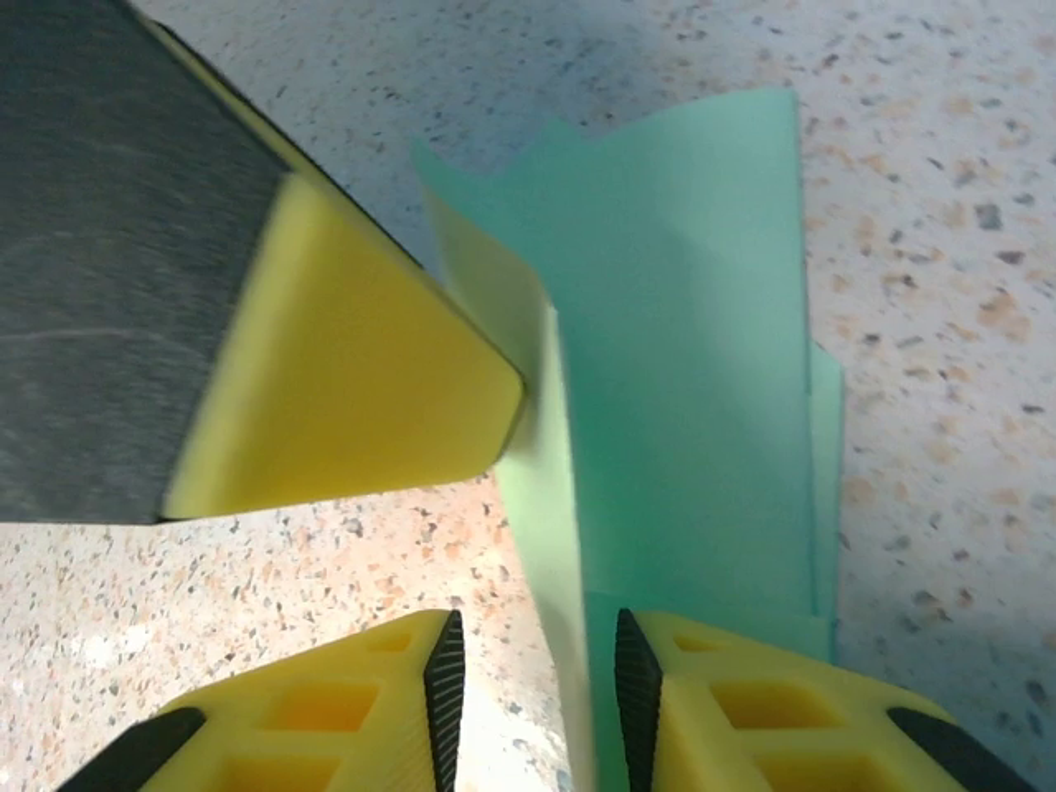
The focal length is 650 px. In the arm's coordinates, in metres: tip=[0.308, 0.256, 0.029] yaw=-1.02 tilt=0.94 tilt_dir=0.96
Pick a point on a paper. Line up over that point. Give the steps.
Paper: at (662, 487)
Spot straight below the gripper: (594, 644)
Offset right in the picture ≈ 0.013 m
Offset up in the picture ≈ 0.026 m
Picture right, in the arm's axes = (cos(yaw), sin(yaw)) = (cos(-1.02), sin(-1.02)) = (0.523, -0.852)
Picture up, in the arm's axes = (-sin(yaw), cos(yaw)) = (0.852, 0.523)
Move = offset right × picture right + offset up × picture up = 0.013 × (0.523, -0.852) + 0.026 × (0.852, 0.523) = (0.029, 0.003) m
Goal = tip + move = (0.308, 0.256) + (0.029, 0.003) = (0.337, 0.259) m
Distance to move = √(0.029² + 0.003²) = 0.029 m
Lined up before moving (within 0.02 m)? 0.029 ≥ 0.02, so no
